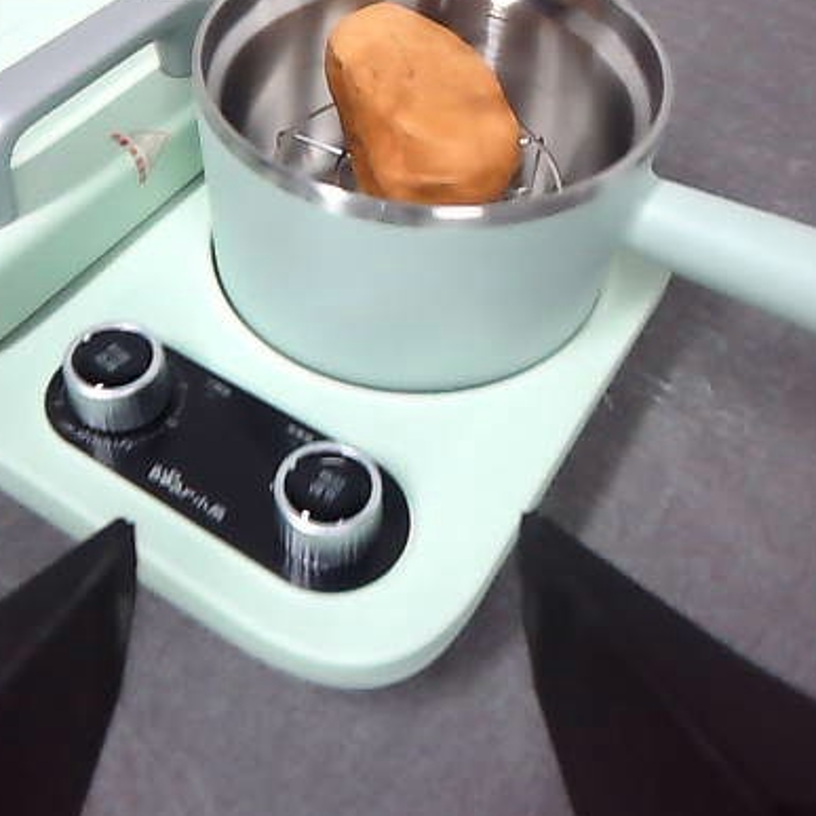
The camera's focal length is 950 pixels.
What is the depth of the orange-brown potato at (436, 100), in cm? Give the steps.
Real size ≈ 5.4 cm
Edge pixels: (345, 128), (498, 82)
Size in the image = √((498 − 345)² + (128 − 82)²) = 160 px
Distance = focal length × real size / size in the image = 950 × 5.4 / 160 = 32.1 cm
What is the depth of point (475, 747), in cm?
30.8
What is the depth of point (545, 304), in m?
0.314
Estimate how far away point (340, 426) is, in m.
0.323
